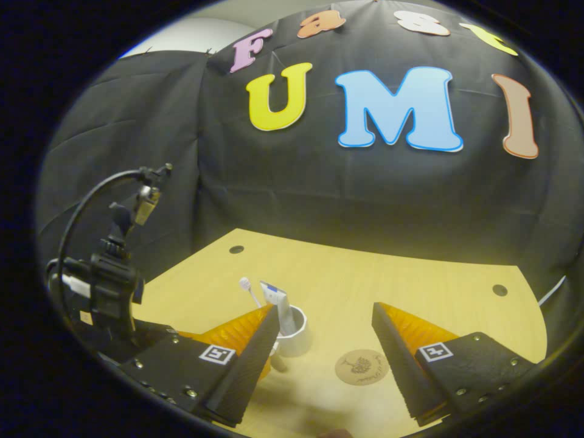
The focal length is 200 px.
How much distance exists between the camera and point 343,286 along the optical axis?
0.42 m

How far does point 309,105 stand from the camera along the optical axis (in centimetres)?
51.6

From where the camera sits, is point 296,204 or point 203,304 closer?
point 203,304

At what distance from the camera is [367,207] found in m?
0.54

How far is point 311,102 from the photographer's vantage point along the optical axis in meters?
0.51

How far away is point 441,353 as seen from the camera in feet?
0.15

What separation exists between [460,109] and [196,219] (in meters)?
1.26

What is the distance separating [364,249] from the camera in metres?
0.59

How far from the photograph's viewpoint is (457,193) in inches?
13.97

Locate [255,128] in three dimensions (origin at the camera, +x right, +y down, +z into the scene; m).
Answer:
(-0.154, -0.387, 0.667)

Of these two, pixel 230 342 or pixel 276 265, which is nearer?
pixel 230 342

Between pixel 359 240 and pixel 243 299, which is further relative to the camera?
pixel 359 240

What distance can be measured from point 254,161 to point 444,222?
69.0 cm

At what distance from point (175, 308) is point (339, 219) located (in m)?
0.56

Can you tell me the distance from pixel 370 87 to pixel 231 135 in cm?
59.1

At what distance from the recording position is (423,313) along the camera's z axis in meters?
0.28

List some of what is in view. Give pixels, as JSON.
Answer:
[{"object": "cup", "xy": [294, 329]}, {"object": "stand", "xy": [109, 273]}]

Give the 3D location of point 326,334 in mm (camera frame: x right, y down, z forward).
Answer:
(53, 237, 291)
